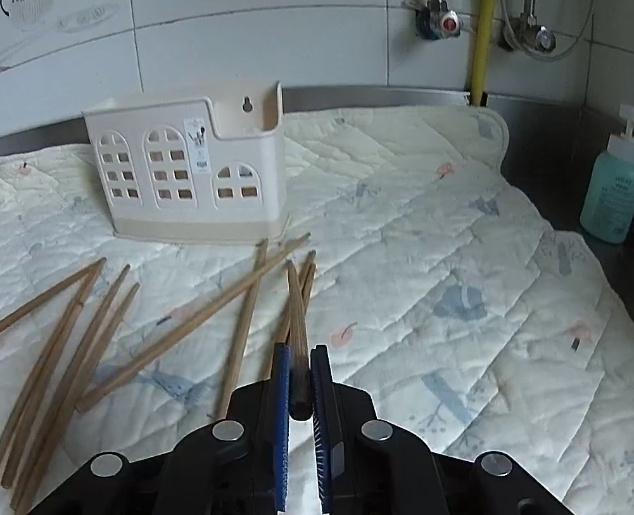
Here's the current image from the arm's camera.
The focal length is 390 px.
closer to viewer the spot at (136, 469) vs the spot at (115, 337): The spot at (136, 469)
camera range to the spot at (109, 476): 2 inches
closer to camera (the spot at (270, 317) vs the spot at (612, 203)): The spot at (270, 317)
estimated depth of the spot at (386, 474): 3 inches
